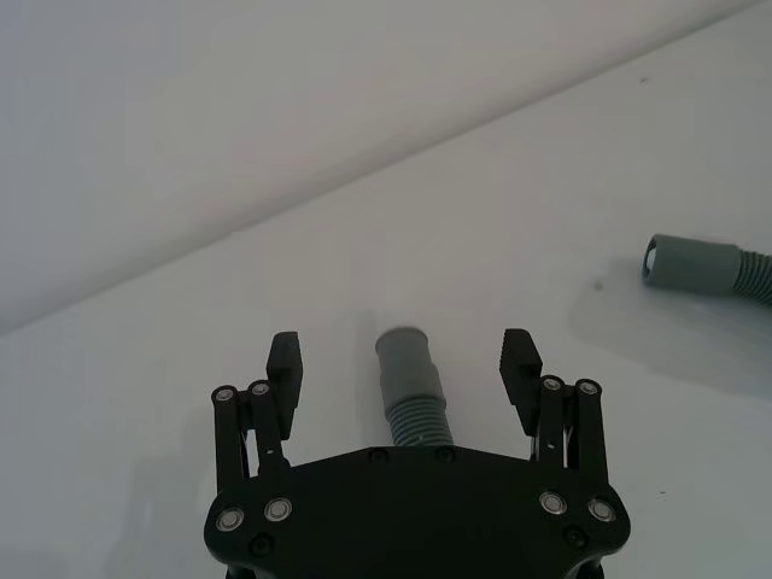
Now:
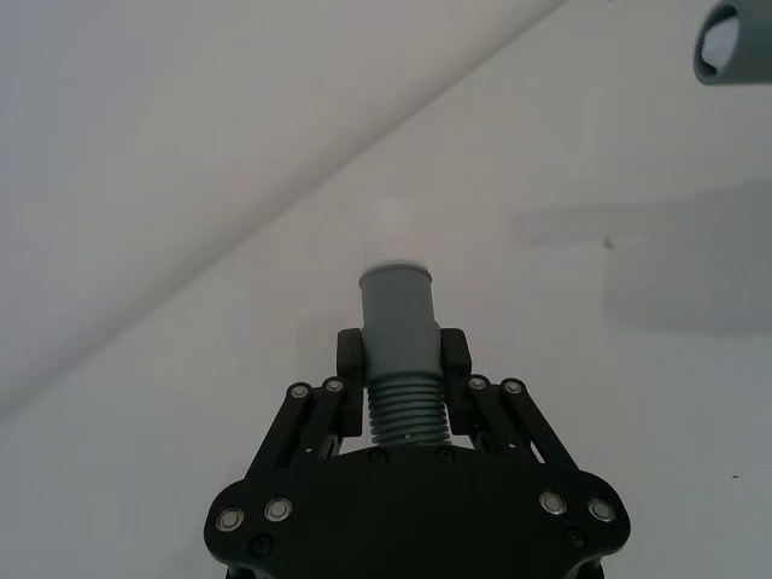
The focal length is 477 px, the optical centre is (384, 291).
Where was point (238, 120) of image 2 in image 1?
[306, 101]
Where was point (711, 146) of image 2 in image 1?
[715, 227]
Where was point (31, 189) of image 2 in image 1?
[118, 117]
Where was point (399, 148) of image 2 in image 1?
[441, 163]
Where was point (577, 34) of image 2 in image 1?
[619, 101]
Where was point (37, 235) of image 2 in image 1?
[110, 158]
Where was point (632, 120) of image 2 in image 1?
[652, 188]
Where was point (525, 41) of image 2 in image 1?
[572, 96]
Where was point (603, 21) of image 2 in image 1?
[645, 95]
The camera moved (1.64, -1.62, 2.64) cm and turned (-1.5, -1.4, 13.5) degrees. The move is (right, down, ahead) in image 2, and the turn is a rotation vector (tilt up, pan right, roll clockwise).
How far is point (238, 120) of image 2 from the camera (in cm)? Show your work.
Match in image 1: (306, 101)
Lens distortion: small
Corrected for the turn = (306, 101) rotated by (1.5, 1.4, -13.5) degrees = (273, 110)
Disparity in x = 273 - 238 = 35 px
Pixels from centre = 273 - 384 = -111 px
Depth = (focal length × move right - pixels from centre × move ahead) / disparity = (477 × 1.64 - (-111) × 2.64) / 35 = (782.28 - (-293.04)) / 35 = 1075.32 / 35 = 30.7 cm
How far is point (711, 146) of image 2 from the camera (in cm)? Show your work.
Match in image 1: (715, 227)
Lens distortion: small
Corrected for the turn = (715, 227) rotated by (1.5, 1.4, -13.5) degrees = (708, 134)
Disparity in y = 134 - 146 = -12 px
Pixels from centre = 134 - 291 = -157 px
Depth = (focal length × move down - pixels from centre × move ahead) / disparity = (477 × (-1.62) - (-157) × 2.64) / (-12) = (-772.74 - (-414.48)) / (-12) = -358.26 / (-12) = 29.9 cm
